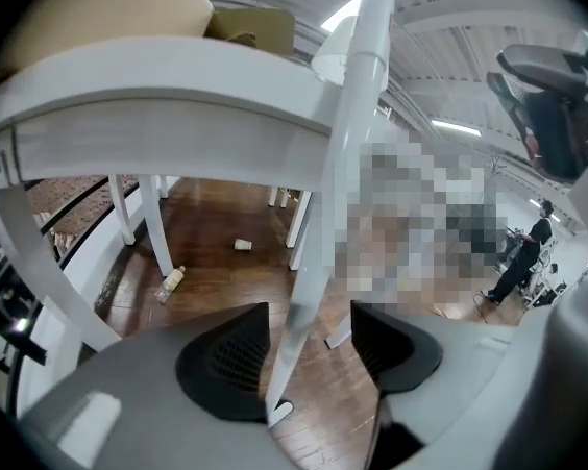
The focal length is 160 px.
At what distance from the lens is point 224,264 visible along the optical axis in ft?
3.007

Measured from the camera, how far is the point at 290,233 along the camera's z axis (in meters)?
1.164

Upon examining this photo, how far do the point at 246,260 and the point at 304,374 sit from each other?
71.1cm

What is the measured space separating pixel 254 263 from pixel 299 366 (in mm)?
632

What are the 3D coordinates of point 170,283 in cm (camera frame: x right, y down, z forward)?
(-59.9, 23.9, 65.2)

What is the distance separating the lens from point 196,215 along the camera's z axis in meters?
1.238

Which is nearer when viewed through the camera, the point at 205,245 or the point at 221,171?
the point at 221,171

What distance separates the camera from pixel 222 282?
31.79 inches

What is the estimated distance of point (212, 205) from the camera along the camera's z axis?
1.424 m

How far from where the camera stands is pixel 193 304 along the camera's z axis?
656mm

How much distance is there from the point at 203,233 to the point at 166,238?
0.263 m

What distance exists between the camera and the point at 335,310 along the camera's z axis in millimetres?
837

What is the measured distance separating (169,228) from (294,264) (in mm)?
948

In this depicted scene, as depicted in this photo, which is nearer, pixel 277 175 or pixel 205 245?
pixel 277 175

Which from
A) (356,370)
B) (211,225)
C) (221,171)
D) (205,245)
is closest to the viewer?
(221,171)

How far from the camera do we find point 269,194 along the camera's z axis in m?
2.043

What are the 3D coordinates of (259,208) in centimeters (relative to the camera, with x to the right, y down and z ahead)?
(-36.5, -27.0, 161.5)

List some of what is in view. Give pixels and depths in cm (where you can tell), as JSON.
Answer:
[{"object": "bottle", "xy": [170, 283], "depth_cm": 65.2}, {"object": "handle", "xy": [348, 122]}]
